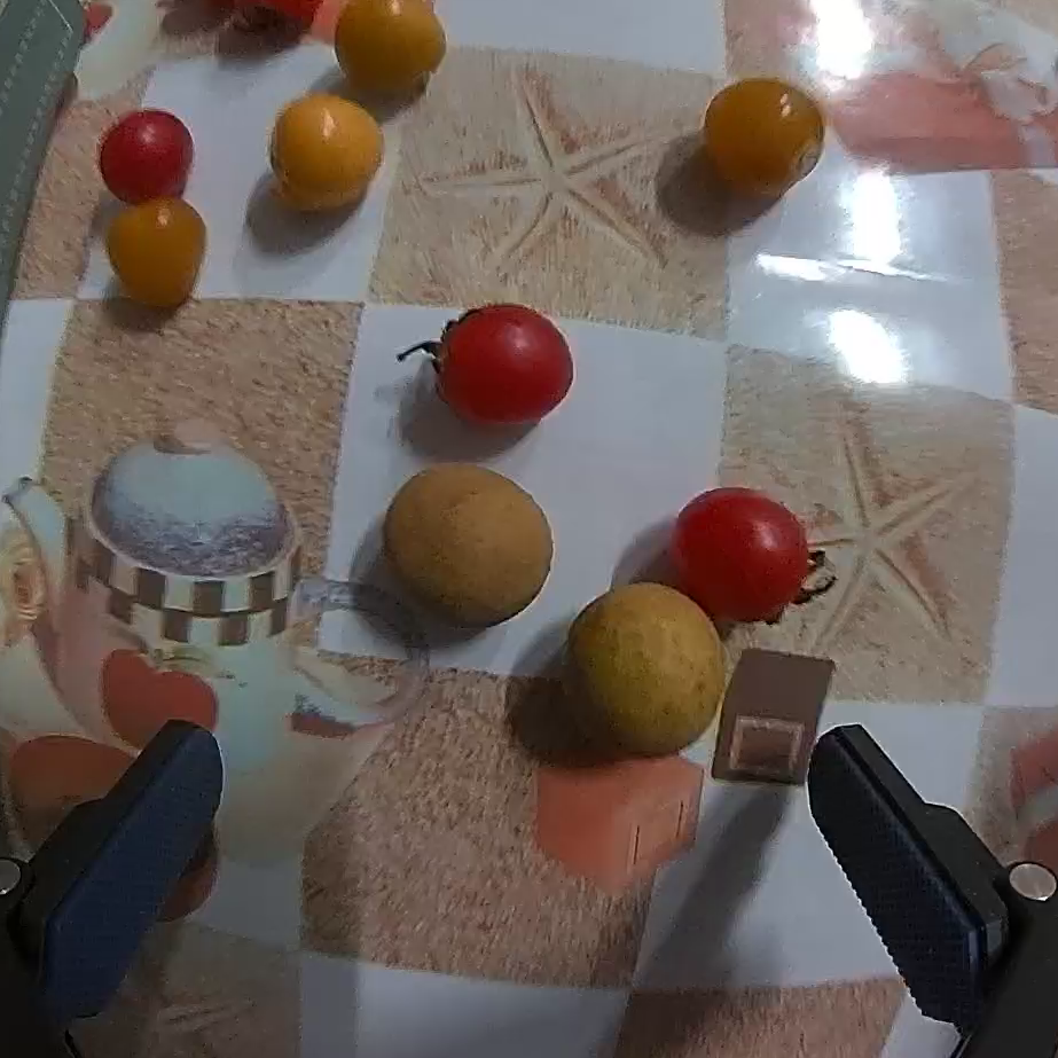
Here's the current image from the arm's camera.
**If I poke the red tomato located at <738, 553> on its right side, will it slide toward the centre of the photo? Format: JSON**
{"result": "yes"}

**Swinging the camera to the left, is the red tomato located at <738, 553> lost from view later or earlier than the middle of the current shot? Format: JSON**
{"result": "earlier"}

